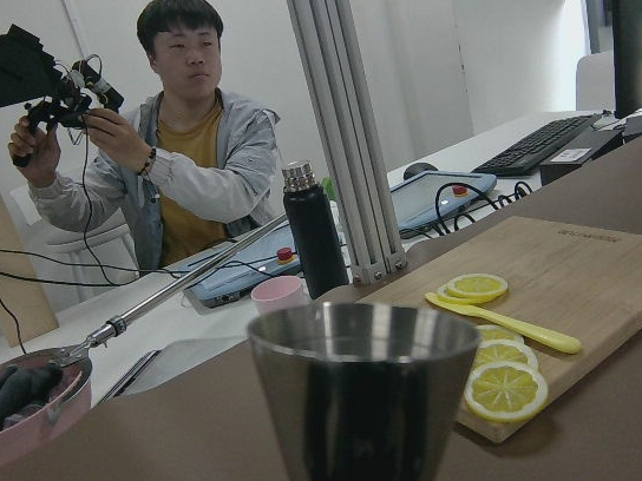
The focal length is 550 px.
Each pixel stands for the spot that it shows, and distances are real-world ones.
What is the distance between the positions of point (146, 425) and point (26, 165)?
818 millimetres

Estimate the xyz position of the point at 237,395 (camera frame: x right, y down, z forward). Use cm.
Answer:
(-7.9, 14.7, 52.2)

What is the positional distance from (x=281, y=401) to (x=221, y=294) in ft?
2.64

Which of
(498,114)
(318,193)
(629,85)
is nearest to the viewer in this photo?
(318,193)

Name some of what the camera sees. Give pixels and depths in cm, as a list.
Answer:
- operator [184,140]: 138.5 cm

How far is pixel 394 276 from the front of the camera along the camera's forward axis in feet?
2.18

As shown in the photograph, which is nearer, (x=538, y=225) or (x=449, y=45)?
(x=538, y=225)

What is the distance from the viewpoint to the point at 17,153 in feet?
3.52

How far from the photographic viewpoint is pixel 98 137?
109.3 centimetres

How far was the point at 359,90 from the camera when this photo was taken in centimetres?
61.6

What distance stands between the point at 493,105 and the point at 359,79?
2.12m

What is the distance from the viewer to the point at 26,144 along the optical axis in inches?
41.95

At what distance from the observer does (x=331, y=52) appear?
0.59m

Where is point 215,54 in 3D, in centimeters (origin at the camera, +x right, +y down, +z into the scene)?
(-25.4, -44.7, 130.5)

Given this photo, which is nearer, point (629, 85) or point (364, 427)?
point (364, 427)

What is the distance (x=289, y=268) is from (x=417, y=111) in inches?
75.03

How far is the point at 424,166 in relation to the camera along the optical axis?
55.14 inches

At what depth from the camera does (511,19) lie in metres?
2.53
